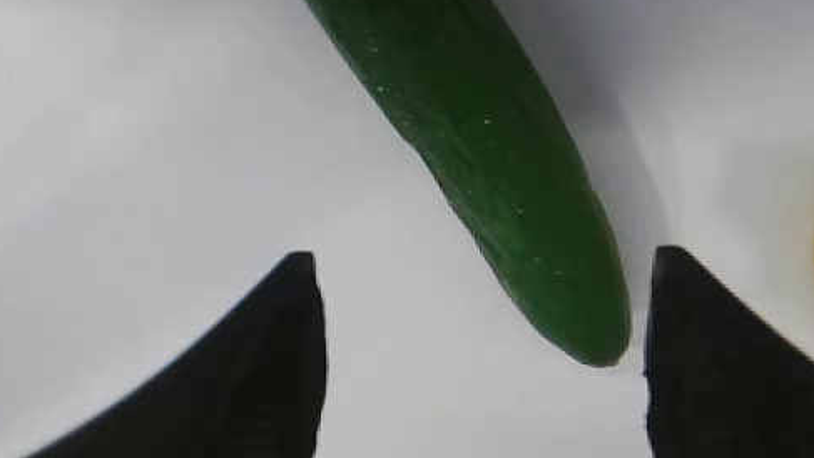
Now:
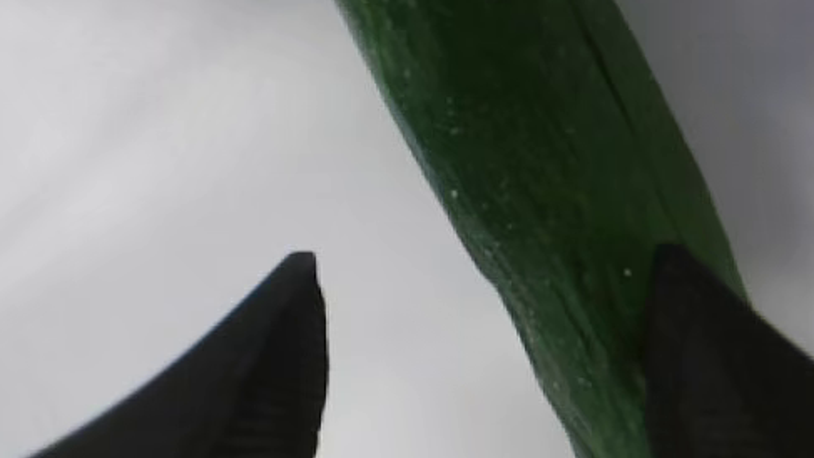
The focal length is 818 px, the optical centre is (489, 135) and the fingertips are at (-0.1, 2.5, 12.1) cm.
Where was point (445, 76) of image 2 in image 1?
[366, 19]
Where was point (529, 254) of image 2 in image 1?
[428, 118]
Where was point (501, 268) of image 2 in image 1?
[413, 131]
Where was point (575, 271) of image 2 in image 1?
[456, 124]
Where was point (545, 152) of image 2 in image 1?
[431, 56]
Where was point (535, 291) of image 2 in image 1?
[434, 139]
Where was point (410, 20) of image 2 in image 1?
out of view
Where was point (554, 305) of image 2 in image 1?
[446, 145]
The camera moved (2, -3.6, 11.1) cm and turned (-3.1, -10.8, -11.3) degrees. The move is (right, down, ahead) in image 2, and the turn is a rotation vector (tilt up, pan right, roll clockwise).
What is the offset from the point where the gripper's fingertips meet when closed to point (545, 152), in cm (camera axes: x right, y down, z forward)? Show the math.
In image 1: (431, 56)
Lens distortion: small
Without the rotation = (431, 56) rotated by (3.1, 10.8, 11.3) degrees = (606, 16)
Parallax in y = 16 - 152 = -136 px
Pixels from centre = 16 - 135 = -119 px
Depth = (focal length * move down - pixels from centre * move ahead) / parallax = (818 * (-3.6) - (-119) * 11.1) / (-136) = (-2944.8 - (-1320.9)) / (-136) = -1623.9 / (-136) = 11.9 cm
Right of the camera = (x - centre x) * depth / focal length = (545 - 489) * 11.9 / 818 = 0.8 cm
Down from the camera = (y - centre y) * depth / focal length = (152 - 135) * 11.9 / 818 = 0.2 cm
From the fingertips = (right, down, depth) - fingertips = (0.8, 0.2, 11.9) - (-0.1, 2.5, 12.1) = (0.9, -2.3, -0.2) cm
Between the fingers? no
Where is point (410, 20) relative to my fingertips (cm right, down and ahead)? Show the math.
In image 1: out of view, so can't triangulate
Depth ~ 11.7 cm
Right of the camera = (x - centre x) * depth / focal length = (410 - 489) * 11.7 / 818 = -1.1 cm
Down from the camera = (y - centre y) * depth / focal length = (20 - 135) * 11.7 / 818 = -1.6 cm
From the fingertips = (right, down, depth) - fingertips = (-1.1, -1.6, 11.7) - (-0.1, 2.5, 12.1) = (-1.0, -4.1, -0.4) cm
Between the fingers? no
